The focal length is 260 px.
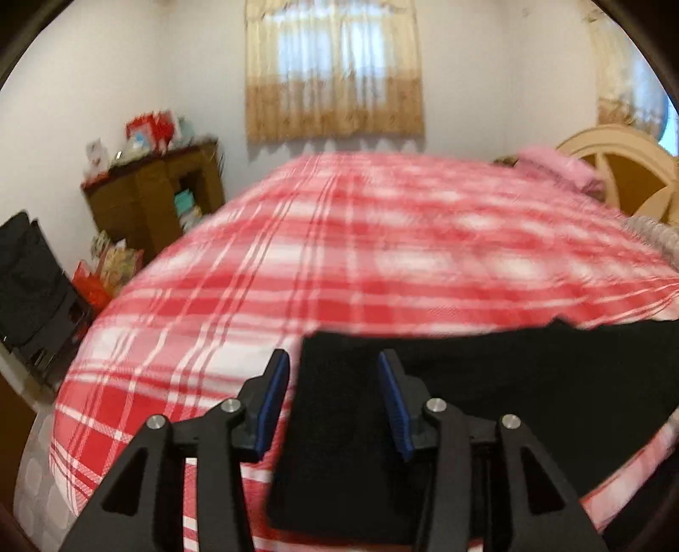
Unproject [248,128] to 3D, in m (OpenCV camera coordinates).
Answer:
(-0.712, -1.399, 1.846)

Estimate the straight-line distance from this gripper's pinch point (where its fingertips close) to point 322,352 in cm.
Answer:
2.9

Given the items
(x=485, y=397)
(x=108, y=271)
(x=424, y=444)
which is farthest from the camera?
(x=108, y=271)

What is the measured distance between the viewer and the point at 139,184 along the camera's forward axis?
110.5cm

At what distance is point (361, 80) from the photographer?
159.6 centimetres

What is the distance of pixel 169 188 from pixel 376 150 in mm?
1680

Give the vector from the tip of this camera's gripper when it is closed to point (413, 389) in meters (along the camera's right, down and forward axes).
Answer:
(0.030, 0.001, -0.045)

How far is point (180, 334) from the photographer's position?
0.625 ft

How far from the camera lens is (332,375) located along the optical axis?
147mm

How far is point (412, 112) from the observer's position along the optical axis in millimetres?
1731

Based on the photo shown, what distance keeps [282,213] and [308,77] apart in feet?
6.558

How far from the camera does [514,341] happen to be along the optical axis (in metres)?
0.172

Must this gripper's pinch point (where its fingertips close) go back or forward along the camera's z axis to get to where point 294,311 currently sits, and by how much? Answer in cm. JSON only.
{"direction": "forward", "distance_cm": 9.1}

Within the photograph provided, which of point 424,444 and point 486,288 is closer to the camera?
point 424,444

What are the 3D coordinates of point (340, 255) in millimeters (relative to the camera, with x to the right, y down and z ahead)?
(11, -42, 311)

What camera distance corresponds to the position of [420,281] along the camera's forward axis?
0.272 meters

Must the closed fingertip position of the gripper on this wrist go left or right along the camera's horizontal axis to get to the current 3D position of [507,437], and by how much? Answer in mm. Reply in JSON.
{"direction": "right", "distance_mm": 53}

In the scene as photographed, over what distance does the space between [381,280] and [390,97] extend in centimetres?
214.9

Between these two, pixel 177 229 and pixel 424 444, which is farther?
pixel 177 229

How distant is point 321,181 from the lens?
602mm

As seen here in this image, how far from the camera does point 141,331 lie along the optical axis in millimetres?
193

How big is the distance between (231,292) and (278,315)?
0.202 ft

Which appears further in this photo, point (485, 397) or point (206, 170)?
point (206, 170)

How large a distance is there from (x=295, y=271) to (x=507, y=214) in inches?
19.61

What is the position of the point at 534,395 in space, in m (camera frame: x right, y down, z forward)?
(0.146, 0.075, 0.132)

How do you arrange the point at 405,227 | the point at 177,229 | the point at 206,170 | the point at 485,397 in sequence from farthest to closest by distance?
the point at 206,170 → the point at 177,229 → the point at 405,227 → the point at 485,397

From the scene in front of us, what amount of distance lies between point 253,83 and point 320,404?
242.4 cm
